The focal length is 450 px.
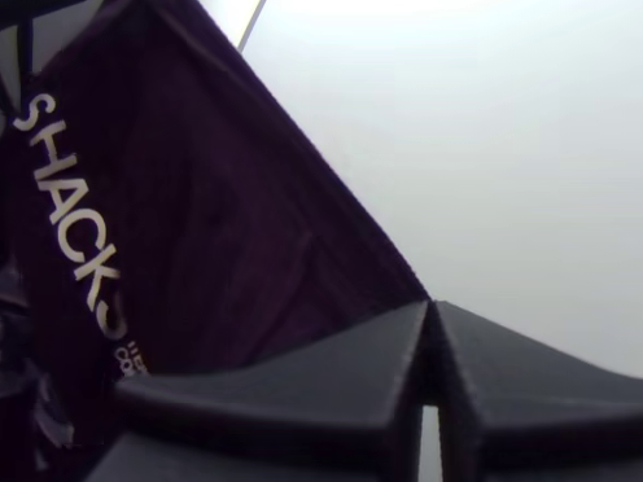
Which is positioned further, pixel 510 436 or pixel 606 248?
pixel 606 248

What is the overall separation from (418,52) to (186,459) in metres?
0.576

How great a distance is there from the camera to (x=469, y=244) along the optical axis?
0.487 m

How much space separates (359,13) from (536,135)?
0.314 metres

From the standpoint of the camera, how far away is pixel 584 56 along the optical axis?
0.422m

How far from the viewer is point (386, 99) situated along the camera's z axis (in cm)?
55.4

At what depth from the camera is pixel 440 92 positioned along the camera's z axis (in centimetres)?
51.7

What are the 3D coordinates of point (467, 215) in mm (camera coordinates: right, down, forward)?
(166, -28, 490)

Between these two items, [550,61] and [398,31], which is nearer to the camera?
[550,61]

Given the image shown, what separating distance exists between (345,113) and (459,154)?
171mm

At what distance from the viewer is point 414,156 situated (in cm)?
52.9

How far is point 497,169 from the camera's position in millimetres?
476

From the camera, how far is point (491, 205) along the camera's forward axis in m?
0.475

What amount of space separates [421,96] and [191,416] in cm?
54.3

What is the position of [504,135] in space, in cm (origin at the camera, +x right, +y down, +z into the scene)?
(21.0, -12.3, 47.4)

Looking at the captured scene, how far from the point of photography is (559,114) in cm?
44.0

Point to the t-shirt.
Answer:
(204, 202)

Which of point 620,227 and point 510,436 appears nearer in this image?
point 510,436
